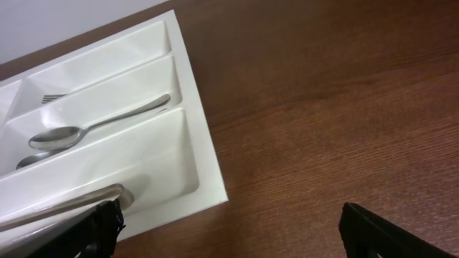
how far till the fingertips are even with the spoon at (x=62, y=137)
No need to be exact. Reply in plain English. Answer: 20 cm along the approach axis.
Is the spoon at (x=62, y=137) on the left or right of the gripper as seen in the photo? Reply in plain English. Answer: That's left.
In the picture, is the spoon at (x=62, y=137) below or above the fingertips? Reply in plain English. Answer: In the picture, the spoon at (x=62, y=137) is above the fingertips.
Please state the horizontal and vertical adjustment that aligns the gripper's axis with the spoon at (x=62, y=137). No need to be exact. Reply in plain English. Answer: Move 22 cm left and 7 cm down.
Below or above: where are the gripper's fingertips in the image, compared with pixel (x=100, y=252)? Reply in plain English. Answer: In the image, the gripper's fingertips are above pixel (x=100, y=252).
